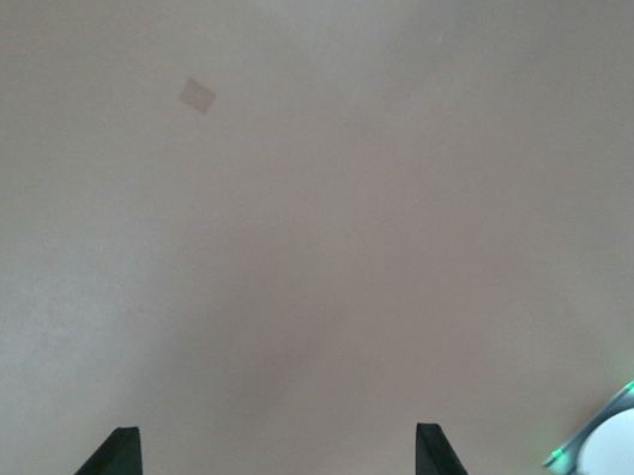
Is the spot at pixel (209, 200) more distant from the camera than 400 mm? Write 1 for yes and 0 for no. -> 1
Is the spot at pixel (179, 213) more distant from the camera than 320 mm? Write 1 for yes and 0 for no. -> 1
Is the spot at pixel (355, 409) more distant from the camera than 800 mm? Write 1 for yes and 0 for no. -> 0
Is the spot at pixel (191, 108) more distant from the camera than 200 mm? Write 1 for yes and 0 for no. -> 1
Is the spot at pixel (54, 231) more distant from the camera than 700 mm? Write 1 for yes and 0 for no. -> 0
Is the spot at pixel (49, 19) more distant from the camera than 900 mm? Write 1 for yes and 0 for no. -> 0
